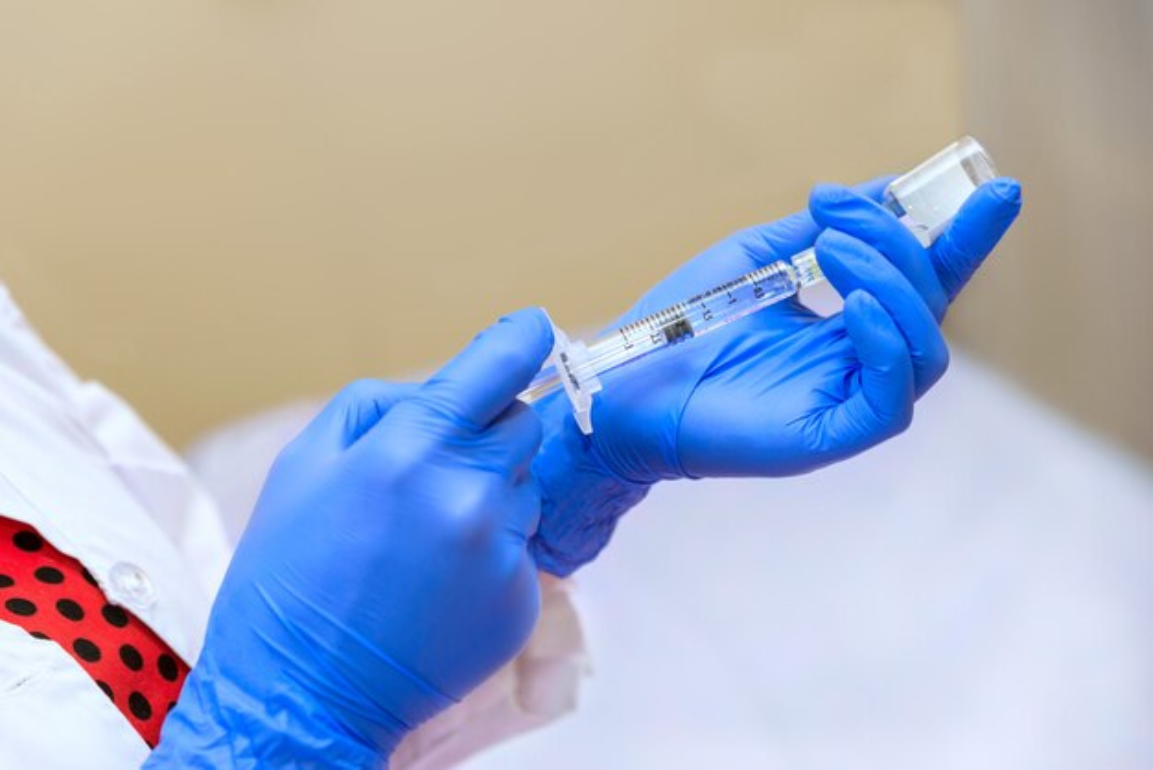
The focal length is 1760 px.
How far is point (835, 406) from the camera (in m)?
0.538
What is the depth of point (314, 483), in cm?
52.6
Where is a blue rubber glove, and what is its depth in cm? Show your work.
Pixel: (768, 363)
Opposite edges: (533, 544), (1019, 201)
Apparent span = √((1019 − 533)² + (544 − 201)²) = 595 px
True span ≈ 18.5 cm
Depth = focal length × true span / apparent span = 1760 × 18.5 / 595 = 54.7 cm
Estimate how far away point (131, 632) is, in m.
0.554
